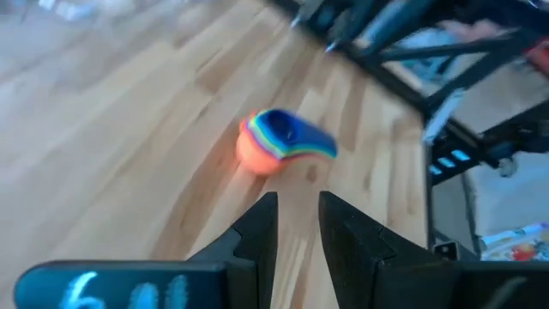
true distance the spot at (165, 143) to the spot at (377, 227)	32.8 centimeters
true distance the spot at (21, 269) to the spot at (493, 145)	101.4 centimeters
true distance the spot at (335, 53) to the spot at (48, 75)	58.7 centimeters
